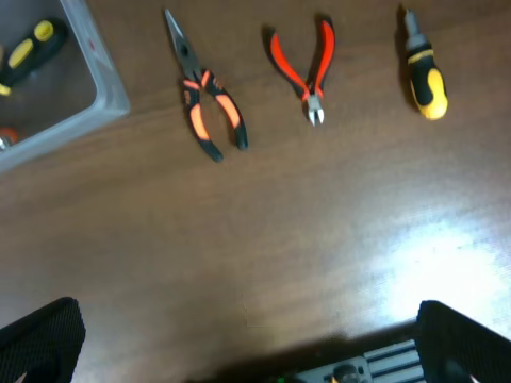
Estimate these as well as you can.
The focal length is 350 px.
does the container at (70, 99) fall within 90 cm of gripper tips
Yep.
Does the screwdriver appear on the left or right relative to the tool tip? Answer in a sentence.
Pretty sure it's right.
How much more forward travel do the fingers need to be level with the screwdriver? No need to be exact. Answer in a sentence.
That'd be 30 cm.
